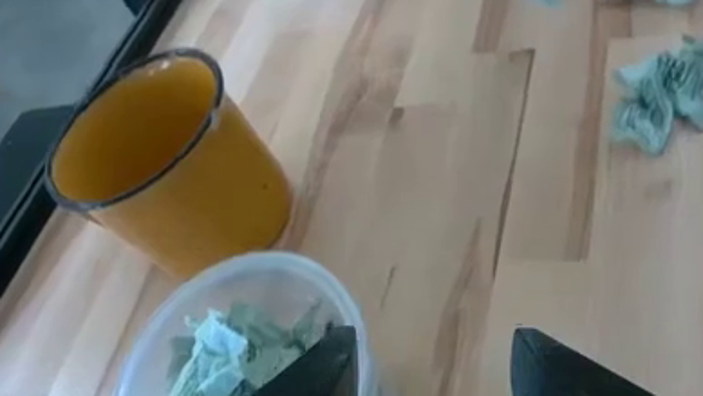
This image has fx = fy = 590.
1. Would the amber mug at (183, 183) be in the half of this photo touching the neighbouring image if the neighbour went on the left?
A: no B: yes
B: yes
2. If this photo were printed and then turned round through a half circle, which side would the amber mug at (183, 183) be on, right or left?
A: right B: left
A: right
